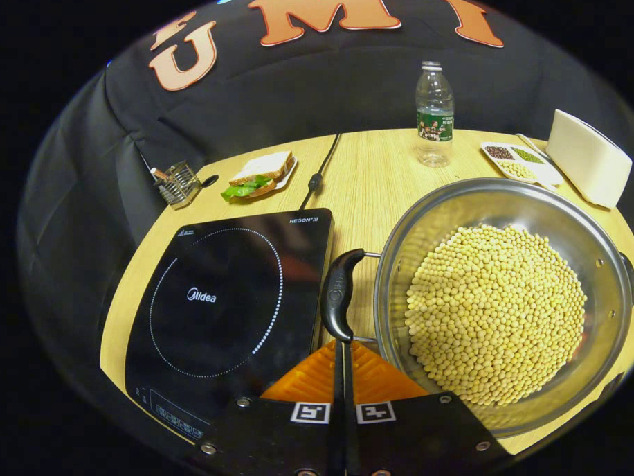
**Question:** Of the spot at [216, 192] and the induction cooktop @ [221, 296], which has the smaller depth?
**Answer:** The induction cooktop @ [221, 296]

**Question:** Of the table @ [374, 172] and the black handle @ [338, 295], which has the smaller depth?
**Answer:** The black handle

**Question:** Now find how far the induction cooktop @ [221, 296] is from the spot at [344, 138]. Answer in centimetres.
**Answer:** Approx. 49.2 centimetres

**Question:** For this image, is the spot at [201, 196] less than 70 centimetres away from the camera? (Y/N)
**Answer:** Y

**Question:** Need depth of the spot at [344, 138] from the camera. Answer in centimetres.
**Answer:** Approx. 50.6 centimetres

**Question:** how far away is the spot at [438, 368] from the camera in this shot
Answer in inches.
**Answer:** Approx. 5.1 inches

